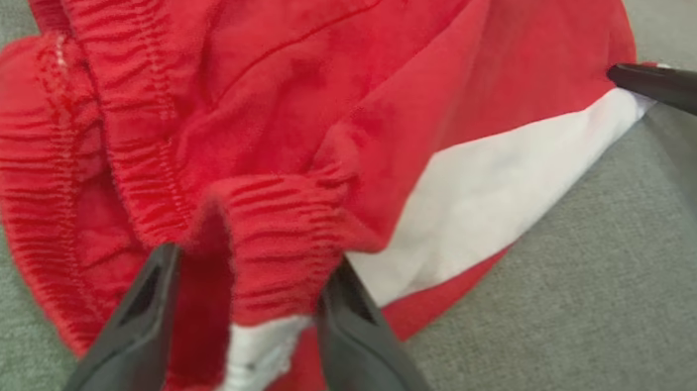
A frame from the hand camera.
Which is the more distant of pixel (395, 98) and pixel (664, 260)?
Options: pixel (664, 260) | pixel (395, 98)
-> pixel (664, 260)
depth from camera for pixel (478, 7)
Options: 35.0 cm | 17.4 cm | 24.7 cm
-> 17.4 cm
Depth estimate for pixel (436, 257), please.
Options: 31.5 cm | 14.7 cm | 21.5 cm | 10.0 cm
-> 14.7 cm
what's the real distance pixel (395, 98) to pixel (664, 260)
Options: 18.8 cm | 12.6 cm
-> 12.6 cm
